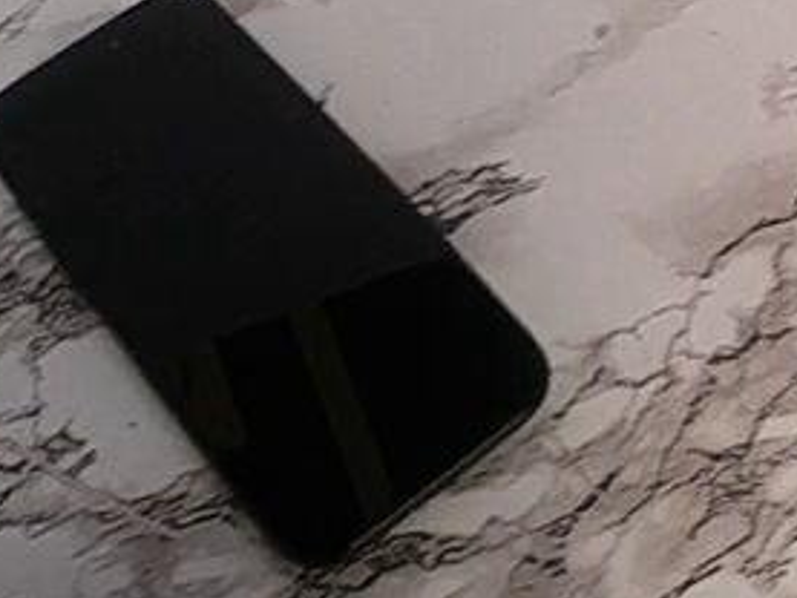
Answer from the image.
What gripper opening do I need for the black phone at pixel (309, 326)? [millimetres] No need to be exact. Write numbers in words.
seventy millimetres
